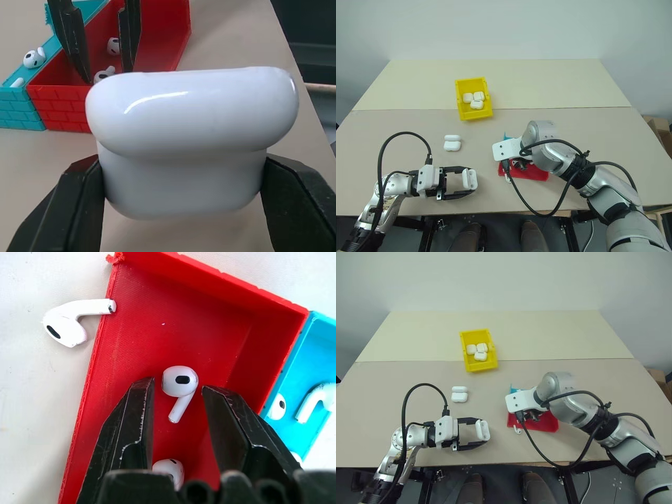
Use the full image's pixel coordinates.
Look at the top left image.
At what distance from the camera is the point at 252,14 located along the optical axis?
29.6cm

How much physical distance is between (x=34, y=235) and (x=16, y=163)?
127 millimetres

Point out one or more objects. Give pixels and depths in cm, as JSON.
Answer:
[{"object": "white case", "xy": [191, 143], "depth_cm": 7.1}]

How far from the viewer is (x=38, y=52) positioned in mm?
263

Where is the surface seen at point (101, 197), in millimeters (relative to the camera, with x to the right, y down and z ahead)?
(-20, 22, 91)

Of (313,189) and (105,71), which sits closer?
(313,189)

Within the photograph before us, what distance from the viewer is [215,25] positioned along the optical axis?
0.936ft

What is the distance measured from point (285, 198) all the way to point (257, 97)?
0.098ft

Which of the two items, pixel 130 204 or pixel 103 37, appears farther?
pixel 103 37

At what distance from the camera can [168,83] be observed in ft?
0.23

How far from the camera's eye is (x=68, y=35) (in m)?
0.20

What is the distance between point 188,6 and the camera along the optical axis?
0.883 ft

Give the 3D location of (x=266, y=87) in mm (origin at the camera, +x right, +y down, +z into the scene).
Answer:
(22, -8, 70)

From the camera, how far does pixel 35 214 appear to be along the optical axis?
0.217 feet

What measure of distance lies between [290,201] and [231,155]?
0.061 feet

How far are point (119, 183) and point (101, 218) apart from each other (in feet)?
0.05

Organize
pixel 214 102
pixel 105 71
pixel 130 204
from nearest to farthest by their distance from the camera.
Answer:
1. pixel 214 102
2. pixel 130 204
3. pixel 105 71

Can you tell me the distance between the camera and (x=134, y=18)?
0.638ft
